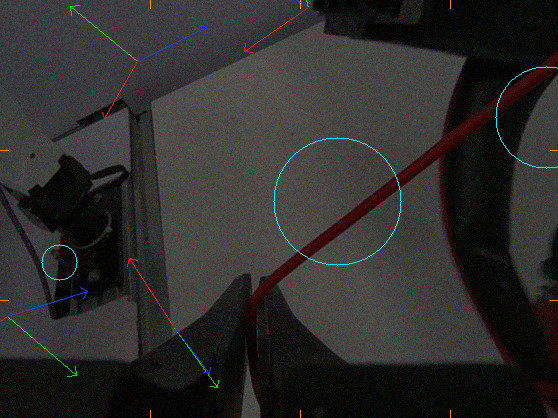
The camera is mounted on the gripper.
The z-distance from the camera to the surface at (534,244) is 40.1 cm.
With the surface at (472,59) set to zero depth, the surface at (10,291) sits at 43.1 cm.
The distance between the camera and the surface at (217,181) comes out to 60.3 cm.
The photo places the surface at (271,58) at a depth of 75.9 cm.
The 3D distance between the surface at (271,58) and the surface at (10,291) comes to 54.6 cm.
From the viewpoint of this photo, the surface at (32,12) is 68.7 cm away.
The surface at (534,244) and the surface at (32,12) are 76.1 cm apart.
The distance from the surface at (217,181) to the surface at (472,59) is 45.7 cm.
